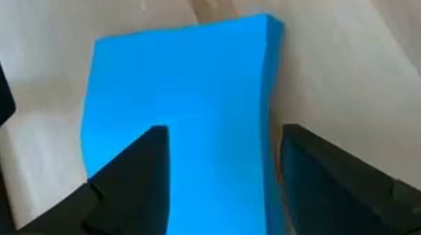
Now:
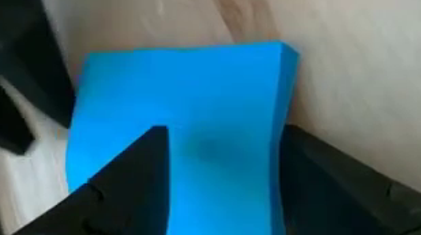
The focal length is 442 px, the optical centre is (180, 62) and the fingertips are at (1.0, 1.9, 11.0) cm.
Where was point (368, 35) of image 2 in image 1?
[309, 21]
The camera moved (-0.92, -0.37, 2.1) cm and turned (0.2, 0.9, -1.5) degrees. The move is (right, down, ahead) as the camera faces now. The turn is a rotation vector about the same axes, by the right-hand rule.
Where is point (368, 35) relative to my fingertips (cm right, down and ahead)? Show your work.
In image 1: (309, 21)
Lens distortion: small
Corrected for the turn = (309, 21) rotated by (-0.2, -0.9, 1.5) degrees = (302, 26)
Shift in x = 302 - 368 = -66 px
Pixels from centre = 302 - 180 = 122 px
Depth = (focal length * move right - pixels from centre * move ahead) / shift = (442 * (-0.92) - 122 * 2.1) / (-66) = (-406.64 - 256.2) / (-66) = -662.84 / (-66) = 10.0 cm
Right of the camera = (x - centre x) * depth / focal length = (368 - 180) * 10.0 / 442 = 4.3 cm
Down from the camera = (y - centre y) * depth / focal length = (35 - 62) * 10.0 / 442 = -0.6 cm
From the fingertips = (right, down, depth) - fingertips = (4.3, -0.6, 10.0) - (1.0, 1.9, 11.0) = (3.3, -2.5, -1.0) cm
Between the fingers? no
